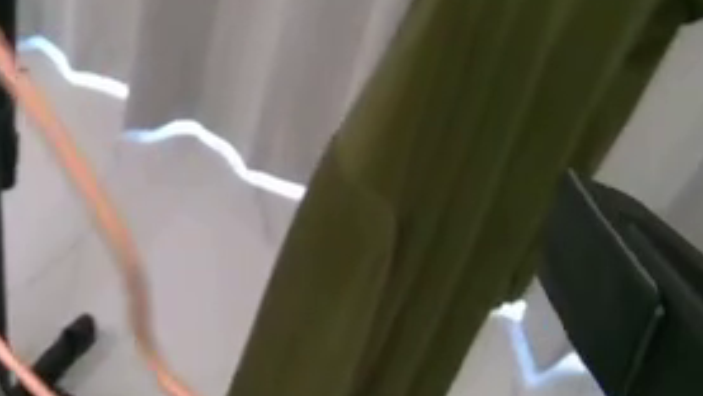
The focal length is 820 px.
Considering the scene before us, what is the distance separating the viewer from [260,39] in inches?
55.17

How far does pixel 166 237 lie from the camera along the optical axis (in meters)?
1.402

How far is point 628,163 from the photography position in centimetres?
123.5

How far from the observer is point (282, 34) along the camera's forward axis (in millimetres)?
1367

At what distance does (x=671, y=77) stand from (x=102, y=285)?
0.865 meters

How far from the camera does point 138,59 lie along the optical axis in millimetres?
1463

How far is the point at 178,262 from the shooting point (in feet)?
4.502

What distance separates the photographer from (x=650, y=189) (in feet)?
4.033

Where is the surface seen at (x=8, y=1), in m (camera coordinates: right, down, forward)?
(-0.283, -0.165, 0.641)

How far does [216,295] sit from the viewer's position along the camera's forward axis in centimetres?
134.3

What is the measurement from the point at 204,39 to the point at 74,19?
0.298m

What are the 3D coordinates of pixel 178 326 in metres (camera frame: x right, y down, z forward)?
(-0.276, 0.204, 1.277)

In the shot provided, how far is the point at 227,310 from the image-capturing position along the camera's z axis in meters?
1.328

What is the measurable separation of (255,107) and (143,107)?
0.227m

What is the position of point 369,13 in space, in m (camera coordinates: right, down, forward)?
(0.019, -0.279, 1.279)
